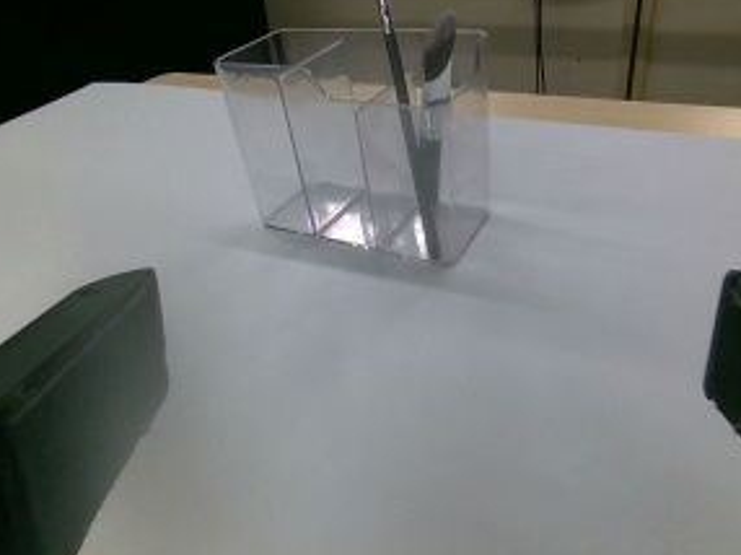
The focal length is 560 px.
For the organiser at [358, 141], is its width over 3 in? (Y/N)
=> Y
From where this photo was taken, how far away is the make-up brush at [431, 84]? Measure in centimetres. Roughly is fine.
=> about 23 cm
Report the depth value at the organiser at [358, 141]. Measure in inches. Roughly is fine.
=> about 10 in
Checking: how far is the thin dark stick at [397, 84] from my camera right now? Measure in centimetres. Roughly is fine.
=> about 28 cm
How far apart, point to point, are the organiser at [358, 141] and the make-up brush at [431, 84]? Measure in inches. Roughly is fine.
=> about 2 in
